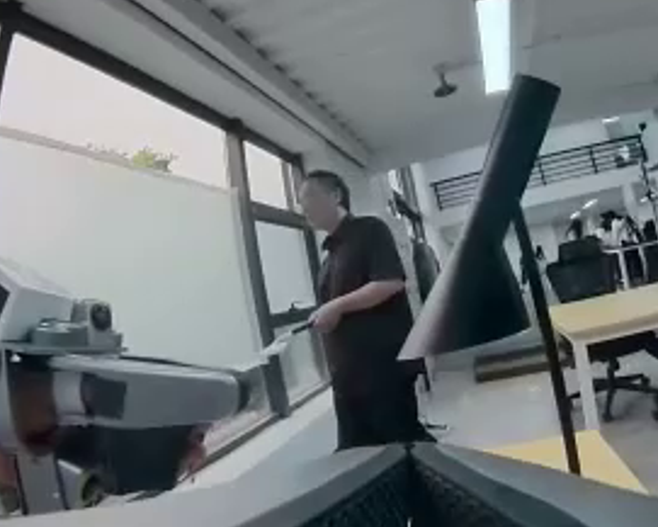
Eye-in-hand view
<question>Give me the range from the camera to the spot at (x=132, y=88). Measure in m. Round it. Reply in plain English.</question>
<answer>2.0 m or so.</answer>
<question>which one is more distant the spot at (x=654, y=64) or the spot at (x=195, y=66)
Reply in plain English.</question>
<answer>The spot at (x=654, y=64), it's more distant.</answer>
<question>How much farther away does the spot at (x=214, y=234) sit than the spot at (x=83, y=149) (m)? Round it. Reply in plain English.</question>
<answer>0.8 m, approximately.</answer>
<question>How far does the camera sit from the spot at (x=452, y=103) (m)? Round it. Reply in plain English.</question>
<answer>It's roughly 3.5 m from the lens.</answer>
